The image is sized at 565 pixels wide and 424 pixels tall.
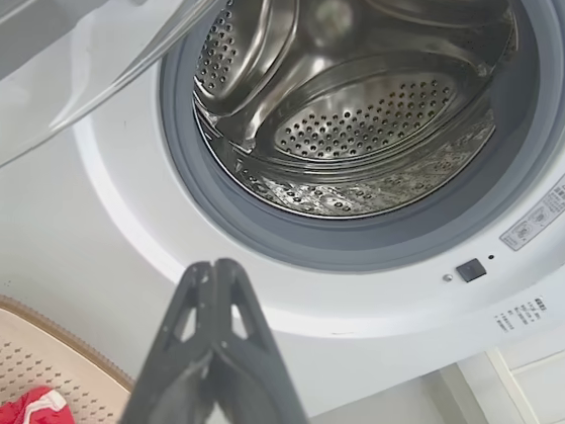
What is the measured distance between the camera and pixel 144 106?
17.59 inches

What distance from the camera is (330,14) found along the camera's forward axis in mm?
764

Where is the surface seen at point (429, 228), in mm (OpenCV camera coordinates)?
(142, 17, 511)

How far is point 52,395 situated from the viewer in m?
0.491

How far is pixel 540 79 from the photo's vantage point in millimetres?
425

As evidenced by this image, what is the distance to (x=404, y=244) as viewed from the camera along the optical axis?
1.691 ft

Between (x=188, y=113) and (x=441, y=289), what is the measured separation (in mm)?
315

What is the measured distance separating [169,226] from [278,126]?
395 mm

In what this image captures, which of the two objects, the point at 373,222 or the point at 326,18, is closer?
the point at 373,222

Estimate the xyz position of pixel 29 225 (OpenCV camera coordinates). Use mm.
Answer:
(-266, 13, 497)

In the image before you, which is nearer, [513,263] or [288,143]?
[513,263]

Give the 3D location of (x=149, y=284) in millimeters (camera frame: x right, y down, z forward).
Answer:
(-147, 79, 530)

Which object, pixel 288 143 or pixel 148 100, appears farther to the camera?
pixel 288 143

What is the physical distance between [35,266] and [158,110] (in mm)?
235

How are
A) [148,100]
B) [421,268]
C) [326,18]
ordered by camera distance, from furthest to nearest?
1. [326,18]
2. [421,268]
3. [148,100]

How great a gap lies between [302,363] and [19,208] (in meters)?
0.357

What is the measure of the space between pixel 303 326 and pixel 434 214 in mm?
183

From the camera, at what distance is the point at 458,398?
1.822 m

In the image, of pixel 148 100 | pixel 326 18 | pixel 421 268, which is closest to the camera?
pixel 148 100

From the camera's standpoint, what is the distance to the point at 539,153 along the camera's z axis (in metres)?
0.458

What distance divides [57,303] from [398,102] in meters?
0.584

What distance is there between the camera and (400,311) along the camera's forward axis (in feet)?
1.824

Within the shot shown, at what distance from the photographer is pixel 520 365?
1.929 m
